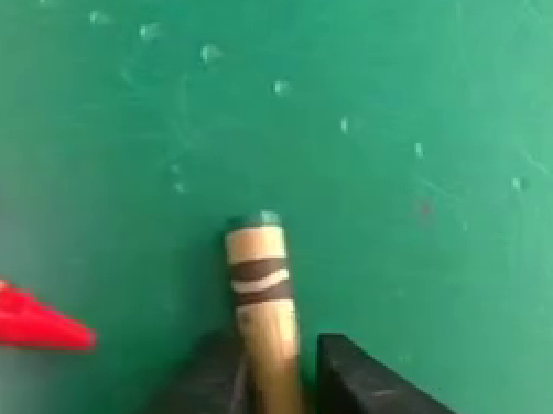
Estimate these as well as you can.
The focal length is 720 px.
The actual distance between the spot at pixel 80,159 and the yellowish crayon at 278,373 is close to 4.5 centimetres.
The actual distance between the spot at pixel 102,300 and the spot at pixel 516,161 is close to 7.5 centimetres.
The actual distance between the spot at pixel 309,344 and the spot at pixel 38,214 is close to 4.6 centimetres.
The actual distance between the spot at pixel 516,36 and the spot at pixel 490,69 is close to 0.9 centimetres.
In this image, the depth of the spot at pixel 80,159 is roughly 11.0 centimetres.
